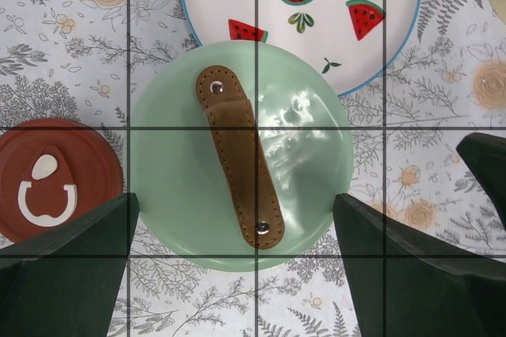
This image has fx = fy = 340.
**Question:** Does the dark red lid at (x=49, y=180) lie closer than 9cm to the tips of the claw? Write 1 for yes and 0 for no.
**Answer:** 0

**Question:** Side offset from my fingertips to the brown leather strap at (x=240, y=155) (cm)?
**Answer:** right by 0.2

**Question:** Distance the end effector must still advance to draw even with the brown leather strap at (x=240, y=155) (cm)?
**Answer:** 0.6

